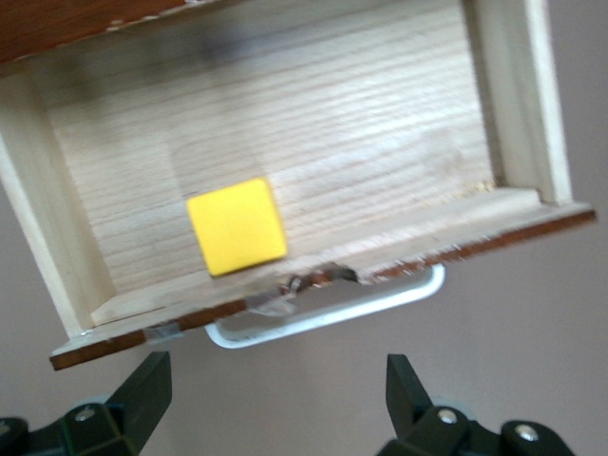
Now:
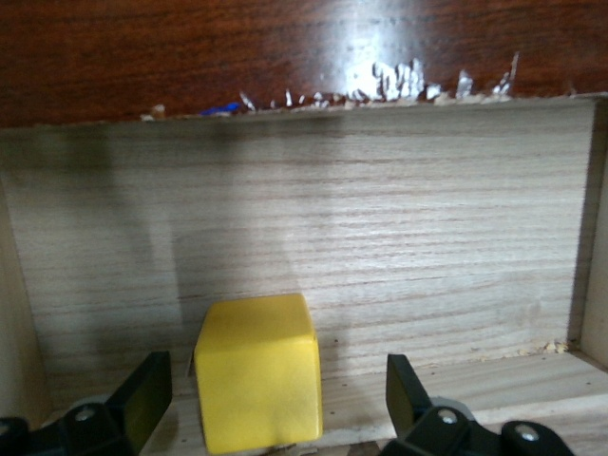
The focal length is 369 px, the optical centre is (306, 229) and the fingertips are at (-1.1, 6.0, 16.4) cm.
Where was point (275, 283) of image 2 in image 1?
[247, 172]
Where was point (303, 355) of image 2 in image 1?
[260, 192]
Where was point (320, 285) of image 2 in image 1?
[279, 168]
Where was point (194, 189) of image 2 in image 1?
[176, 115]
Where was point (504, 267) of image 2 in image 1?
[420, 127]
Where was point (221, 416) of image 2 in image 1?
[214, 246]
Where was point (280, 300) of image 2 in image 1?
[250, 181]
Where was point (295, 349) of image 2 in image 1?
[254, 188]
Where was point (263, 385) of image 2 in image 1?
[237, 219]
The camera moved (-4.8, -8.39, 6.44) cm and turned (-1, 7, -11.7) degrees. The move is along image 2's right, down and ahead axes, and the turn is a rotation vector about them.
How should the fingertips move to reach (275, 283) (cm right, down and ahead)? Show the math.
In image 1: (247, 172)
Lens distortion: small
Without the rotation = (247, 172) rotated by (1, -7, 11.7) degrees = (214, 148)
Disparity in y = 148 - 283 = -135 px
Pixels from centre = 148 - 229 = -81 px
Depth = (focal length * move down - pixels from centre * move ahead) / disparity = (369 * (-8.39) - (-81) * 6.44) / (-135) = (-3095.91 - (-521.64)) / (-135) = -2574.27 / (-135) = 19.1 cm
Right of the camera = (x - centre x) * depth / focal length = (275 - 306) * 19.1 / 369 = -1.6 cm
Down from the camera = (y - centre y) * depth / focal length = (283 - 229) * 19.1 / 369 = 2.8 cm
Offset = (right, down, depth) - fingertips = (-1.6, 2.8, 19.1) - (-1.1, 6.0, 16.4) = (-0.5, -3.2, 2.7) cm
Between the fingers? no
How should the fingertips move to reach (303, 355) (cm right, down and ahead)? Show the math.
In image 1: (260, 192)
Lens distortion: small
Without the rotation = (260, 192) rotated by (1, -7, 11.7) degrees = (223, 171)
Disparity in y = 171 - 355 = -184 px
Pixels from centre = 171 - 229 = -58 px
Depth = (focal length * move down - pixels from centre * move ahead) / disparity = (369 * (-8.39) - (-58) * 6.44) / (-184) = (-3095.91 - (-373.52)) / (-184) = -2722.39 / (-184) = 14.8 cm
Right of the camera = (x - centre x) * depth / focal length = (303 - 306) * 14.8 / 369 = -0.1 cm
Down from the camera = (y - centre y) * depth / focal length = (355 - 229) * 14.8 / 369 = 5.1 cm
Offset = (right, down, depth) - fingertips = (-0.1, 5.1, 14.8) - (-1.1, 6.0, 16.4) = (1.0, -0.9, -1.6) cm
Between the fingers? maybe
